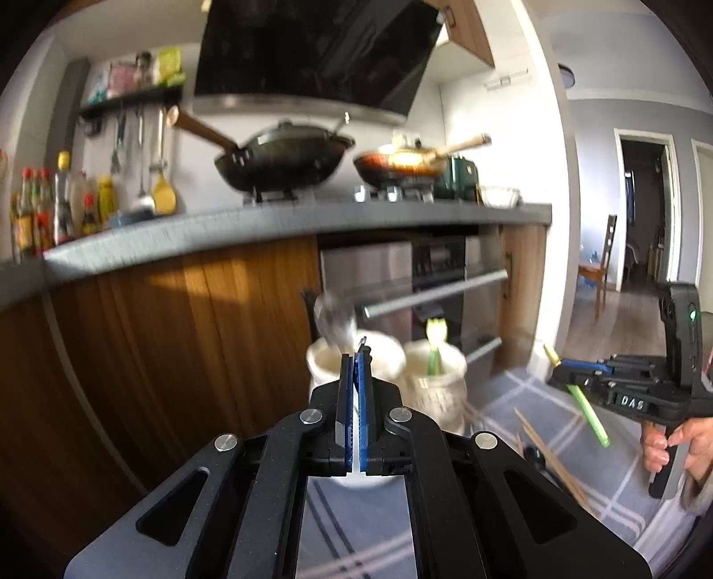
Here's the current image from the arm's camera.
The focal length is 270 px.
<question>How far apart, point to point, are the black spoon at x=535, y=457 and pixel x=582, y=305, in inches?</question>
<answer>My estimate is 101.1 in.</answer>
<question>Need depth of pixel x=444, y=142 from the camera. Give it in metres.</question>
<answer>It's 1.281 m away.</answer>
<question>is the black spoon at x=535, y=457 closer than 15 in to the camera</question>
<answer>yes</answer>
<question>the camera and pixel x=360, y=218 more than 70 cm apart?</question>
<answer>no</answer>
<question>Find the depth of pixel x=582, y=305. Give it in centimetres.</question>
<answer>Around 194.1 cm.</answer>
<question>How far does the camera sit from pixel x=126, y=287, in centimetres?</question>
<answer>I'd say 28.8 cm.</answer>
